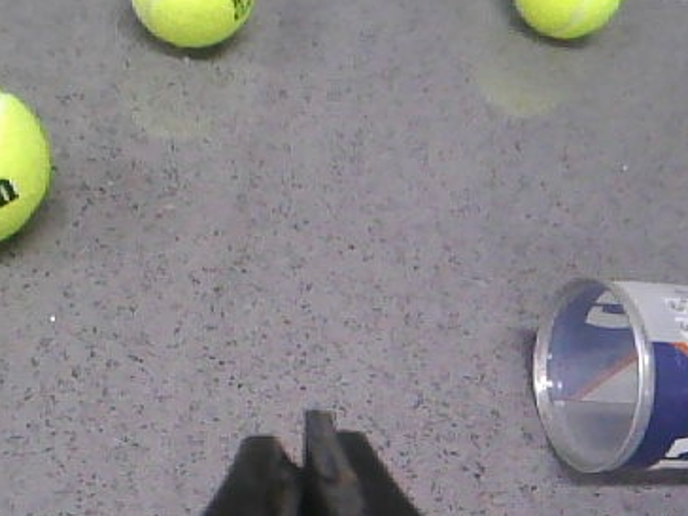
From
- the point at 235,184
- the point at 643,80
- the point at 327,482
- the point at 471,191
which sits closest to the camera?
the point at 327,482

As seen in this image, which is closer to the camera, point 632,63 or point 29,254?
point 29,254

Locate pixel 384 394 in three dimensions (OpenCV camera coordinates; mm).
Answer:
(17, 56, 380)

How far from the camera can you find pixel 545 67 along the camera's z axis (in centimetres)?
58.4

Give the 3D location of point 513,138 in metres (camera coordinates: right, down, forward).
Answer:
(0.094, -0.066, 0.524)

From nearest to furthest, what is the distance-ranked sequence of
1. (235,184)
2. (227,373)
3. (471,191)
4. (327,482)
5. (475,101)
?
1. (327,482)
2. (227,373)
3. (235,184)
4. (471,191)
5. (475,101)

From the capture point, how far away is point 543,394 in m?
0.397

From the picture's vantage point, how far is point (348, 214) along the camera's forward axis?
0.447 meters

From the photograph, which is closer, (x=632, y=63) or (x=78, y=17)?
(x=78, y=17)

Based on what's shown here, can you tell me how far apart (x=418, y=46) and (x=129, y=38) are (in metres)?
0.174

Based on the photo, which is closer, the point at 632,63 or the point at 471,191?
the point at 471,191

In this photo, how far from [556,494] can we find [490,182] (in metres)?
0.181

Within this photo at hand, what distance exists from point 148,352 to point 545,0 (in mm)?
350

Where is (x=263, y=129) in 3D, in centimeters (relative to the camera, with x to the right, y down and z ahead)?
(-4.1, -6.6, 47.5)

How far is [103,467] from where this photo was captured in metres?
0.323

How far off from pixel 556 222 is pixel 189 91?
201 millimetres

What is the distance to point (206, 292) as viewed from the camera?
39.1cm

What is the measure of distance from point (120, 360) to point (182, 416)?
0.035 m

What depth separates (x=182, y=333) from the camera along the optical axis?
37.3 centimetres

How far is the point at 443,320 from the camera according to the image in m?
0.416

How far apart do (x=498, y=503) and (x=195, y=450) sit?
0.387 feet

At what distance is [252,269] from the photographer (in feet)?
1.336

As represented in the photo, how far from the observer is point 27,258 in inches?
14.90
